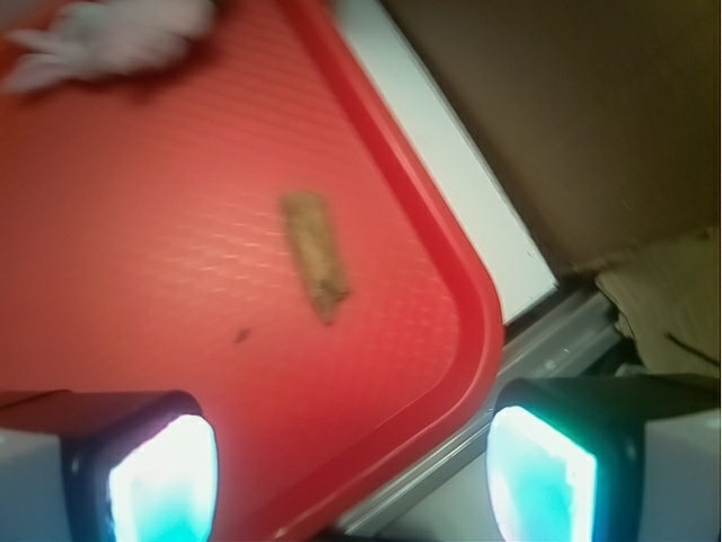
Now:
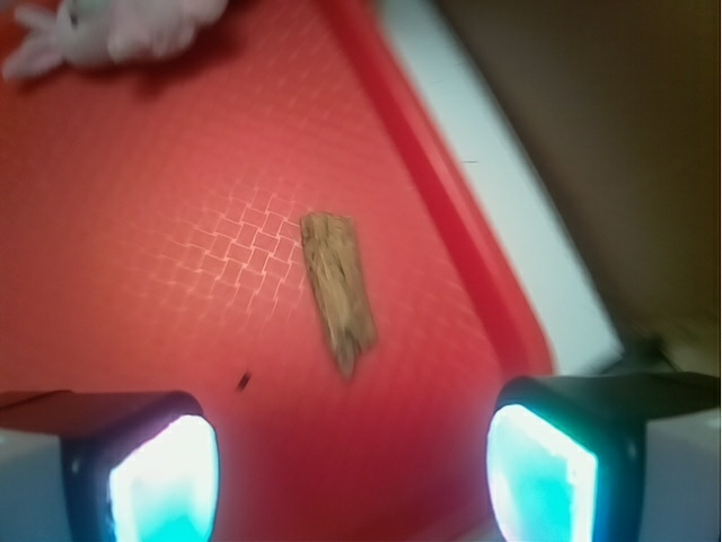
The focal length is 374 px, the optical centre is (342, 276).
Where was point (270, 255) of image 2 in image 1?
[256, 229]
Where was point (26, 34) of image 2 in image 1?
[29, 55]
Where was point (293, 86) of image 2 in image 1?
[264, 85]
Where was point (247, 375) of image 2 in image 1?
[243, 330]
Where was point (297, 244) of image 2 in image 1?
[278, 218]
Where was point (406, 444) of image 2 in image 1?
[382, 375]
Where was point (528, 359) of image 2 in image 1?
[476, 297]
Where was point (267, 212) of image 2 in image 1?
[251, 194]
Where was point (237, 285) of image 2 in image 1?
[228, 256]
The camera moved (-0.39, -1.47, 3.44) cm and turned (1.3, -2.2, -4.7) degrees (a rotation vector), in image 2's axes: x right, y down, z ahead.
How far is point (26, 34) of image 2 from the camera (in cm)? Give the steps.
Match in image 1: (29, 55)
Lens distortion: too large to triangulate
Depth by eye: about 14.7 cm
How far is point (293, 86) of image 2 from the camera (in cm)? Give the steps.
Match in image 1: (264, 85)
Lens distortion: small
Without the rotation = (264, 85) rotated by (-1.3, 2.2, 4.7) degrees = (295, 92)
Shift in y = 92 - 86 = 6 px, too small to triangulate
Depth by eye: about 17.6 cm
